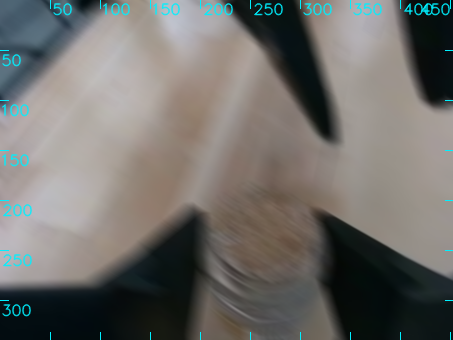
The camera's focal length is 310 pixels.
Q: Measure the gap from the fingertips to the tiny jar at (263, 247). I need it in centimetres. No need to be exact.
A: 3
